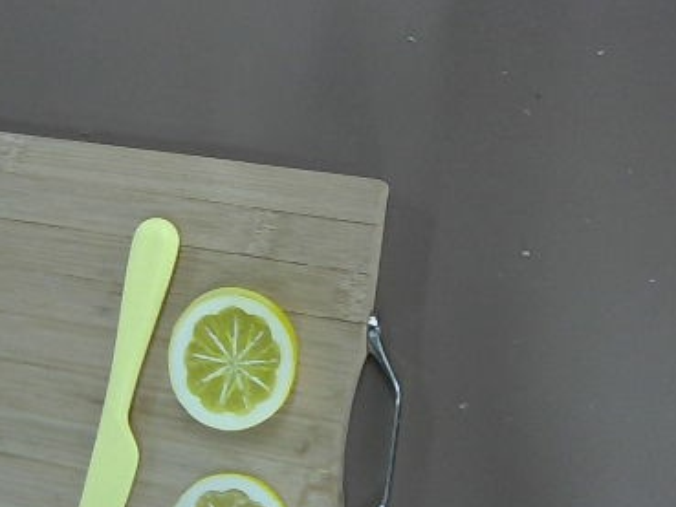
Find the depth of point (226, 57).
41.1 cm
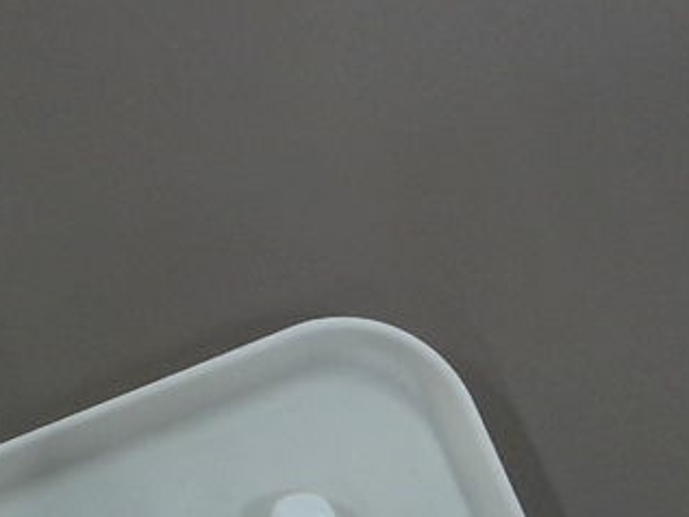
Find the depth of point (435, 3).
29.0 cm
